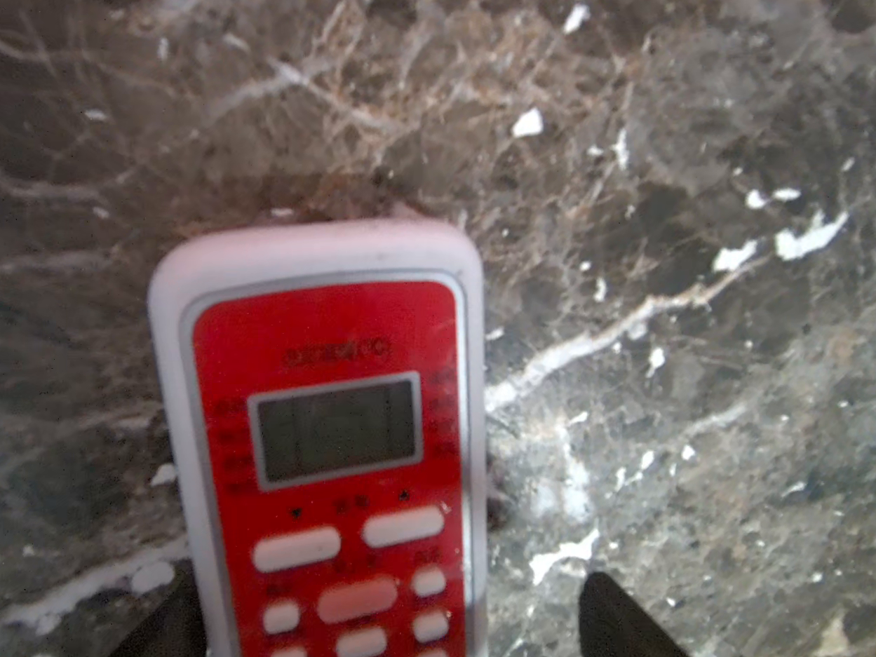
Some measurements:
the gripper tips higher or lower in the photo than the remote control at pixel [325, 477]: lower
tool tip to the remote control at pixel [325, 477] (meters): 0.033
